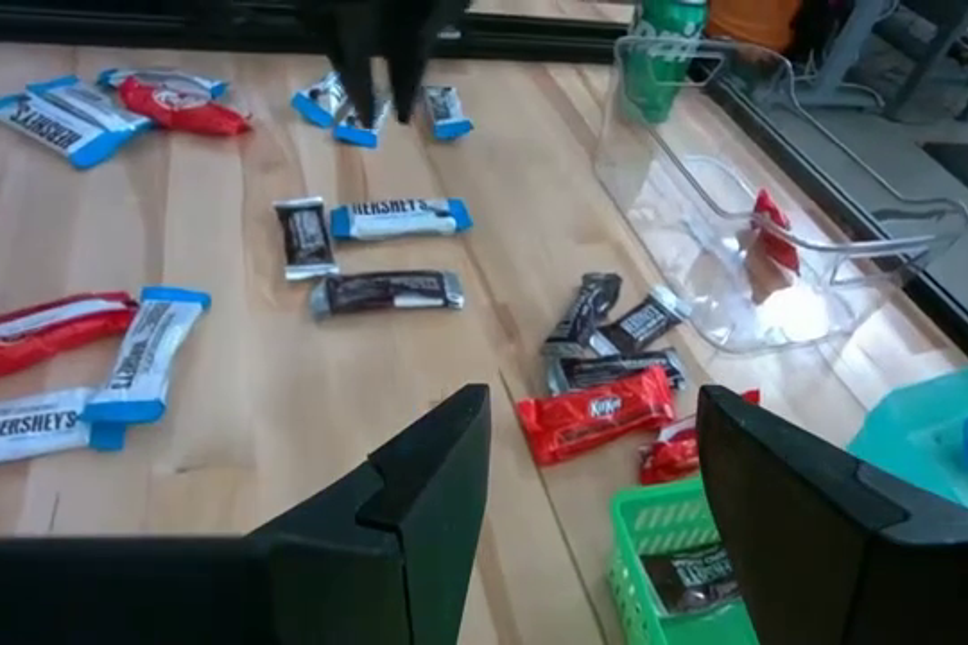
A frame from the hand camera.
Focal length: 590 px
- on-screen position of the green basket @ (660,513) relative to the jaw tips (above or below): below
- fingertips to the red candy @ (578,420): 20.8 centimeters
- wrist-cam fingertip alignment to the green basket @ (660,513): 3.6 centimeters to the right, then 11.4 centimeters down
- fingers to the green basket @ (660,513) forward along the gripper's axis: 11.5 centimeters
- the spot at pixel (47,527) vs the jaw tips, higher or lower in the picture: lower
